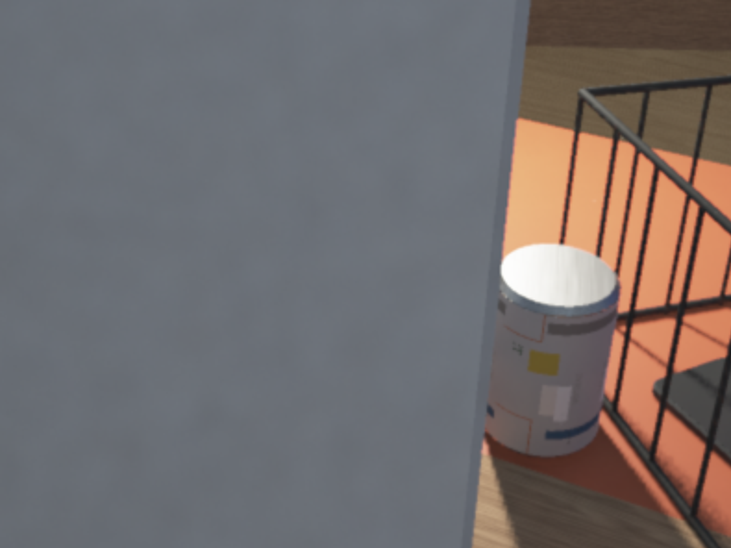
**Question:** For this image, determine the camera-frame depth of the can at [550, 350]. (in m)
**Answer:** ~0.646 m

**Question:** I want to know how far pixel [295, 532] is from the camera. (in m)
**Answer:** ~0.348 m

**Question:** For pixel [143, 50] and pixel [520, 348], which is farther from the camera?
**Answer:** pixel [520, 348]

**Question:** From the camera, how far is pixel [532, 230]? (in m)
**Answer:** ~0.921 m

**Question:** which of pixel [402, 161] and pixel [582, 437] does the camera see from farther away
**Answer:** pixel [582, 437]

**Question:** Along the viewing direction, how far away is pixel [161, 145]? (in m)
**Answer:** ~0.281 m

